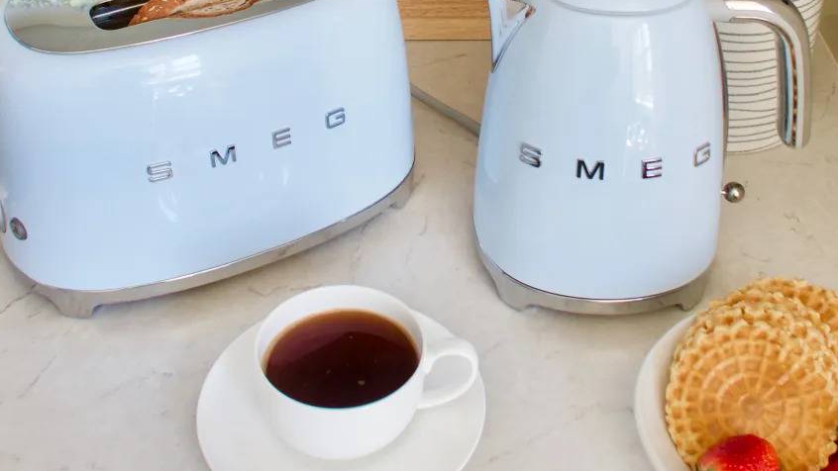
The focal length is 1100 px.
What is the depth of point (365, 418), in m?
0.64
